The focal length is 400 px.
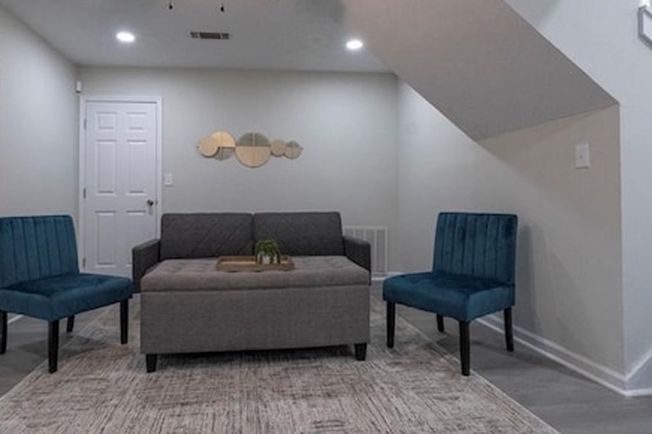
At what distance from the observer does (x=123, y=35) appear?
10.8 ft

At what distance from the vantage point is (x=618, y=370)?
232cm

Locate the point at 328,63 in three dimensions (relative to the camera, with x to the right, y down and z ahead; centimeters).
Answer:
(1, -168, 431)

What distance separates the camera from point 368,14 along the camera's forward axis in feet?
8.85

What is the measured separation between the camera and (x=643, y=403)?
221 cm

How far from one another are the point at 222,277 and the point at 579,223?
6.81ft

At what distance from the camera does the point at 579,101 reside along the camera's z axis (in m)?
2.36

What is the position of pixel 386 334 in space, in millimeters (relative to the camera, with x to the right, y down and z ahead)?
(405, 815, 2973)

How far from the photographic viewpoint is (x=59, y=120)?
146 inches

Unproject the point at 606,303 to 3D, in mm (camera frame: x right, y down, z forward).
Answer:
(1467, 443, 2365)

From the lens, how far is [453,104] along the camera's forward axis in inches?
121

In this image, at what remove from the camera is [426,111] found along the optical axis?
417 centimetres

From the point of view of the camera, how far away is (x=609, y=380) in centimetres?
236

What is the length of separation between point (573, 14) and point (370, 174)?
2.83 m

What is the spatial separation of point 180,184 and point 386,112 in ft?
8.38

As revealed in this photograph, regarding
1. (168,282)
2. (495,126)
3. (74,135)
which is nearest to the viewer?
(168,282)

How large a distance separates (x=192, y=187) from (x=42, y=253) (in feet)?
6.44

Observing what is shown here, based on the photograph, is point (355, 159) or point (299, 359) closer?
point (299, 359)

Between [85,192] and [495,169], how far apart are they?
13.3 ft

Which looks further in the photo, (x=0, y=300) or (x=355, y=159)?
(x=355, y=159)

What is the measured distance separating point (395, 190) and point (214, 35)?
2.67 meters

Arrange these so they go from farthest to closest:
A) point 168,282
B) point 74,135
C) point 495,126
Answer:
point 74,135 → point 495,126 → point 168,282

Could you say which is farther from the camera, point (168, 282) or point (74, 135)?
point (74, 135)
